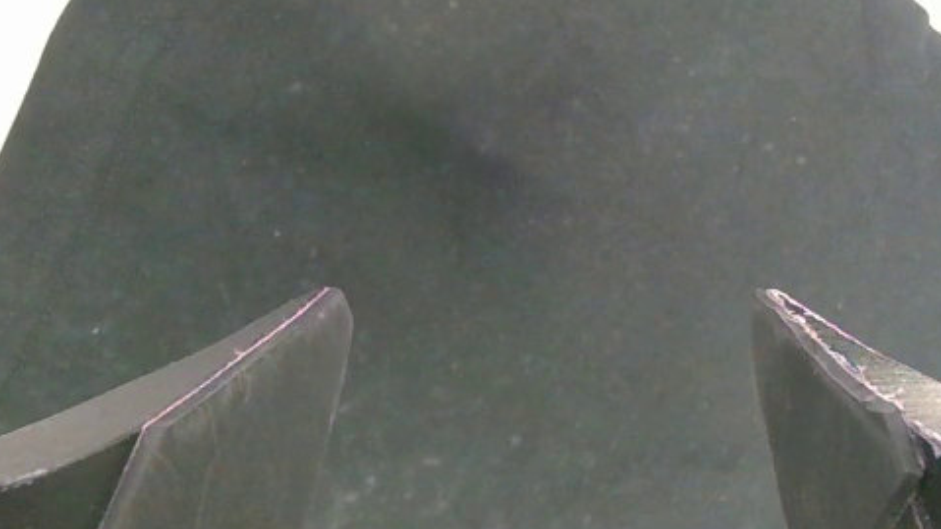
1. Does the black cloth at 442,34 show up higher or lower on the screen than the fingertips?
higher
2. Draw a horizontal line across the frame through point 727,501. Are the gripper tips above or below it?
above
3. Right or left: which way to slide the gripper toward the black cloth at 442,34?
left
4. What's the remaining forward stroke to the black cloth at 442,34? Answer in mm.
around 69 millimetres
